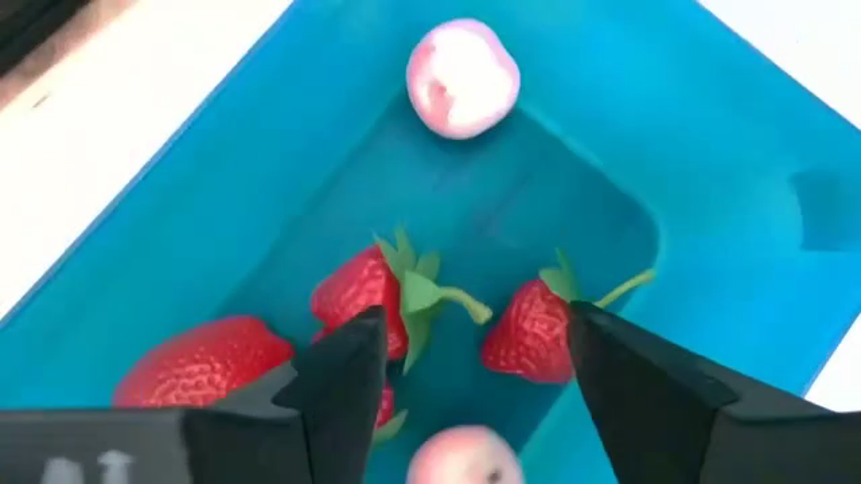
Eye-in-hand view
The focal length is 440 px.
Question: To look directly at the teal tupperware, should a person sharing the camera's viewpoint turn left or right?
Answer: Right.

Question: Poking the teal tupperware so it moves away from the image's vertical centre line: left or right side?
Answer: Left.

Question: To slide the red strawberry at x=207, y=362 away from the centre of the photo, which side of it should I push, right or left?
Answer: Right.

